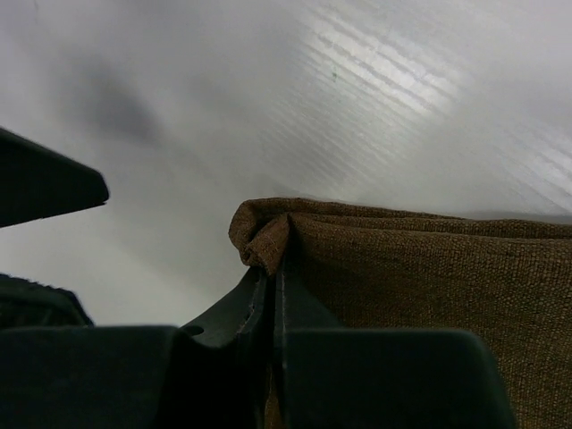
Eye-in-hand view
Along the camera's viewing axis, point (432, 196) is 12.8 cm out.
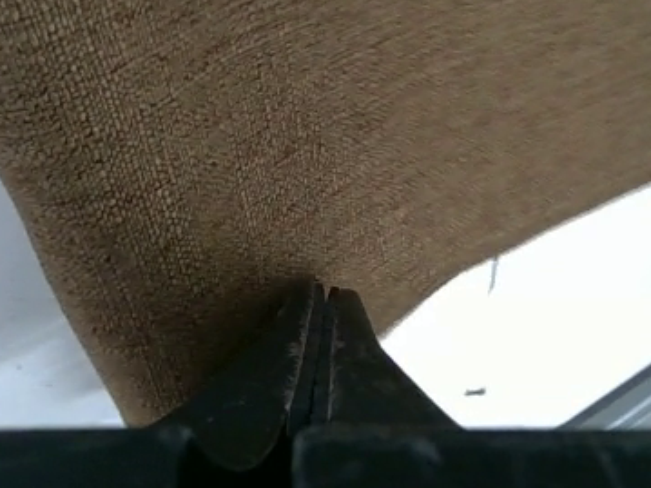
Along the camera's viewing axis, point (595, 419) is 32.9 cm out.
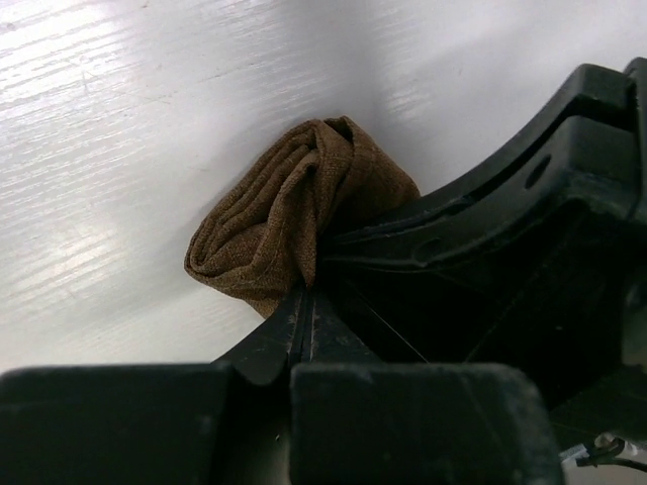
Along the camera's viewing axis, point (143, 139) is 13.3 cm out.
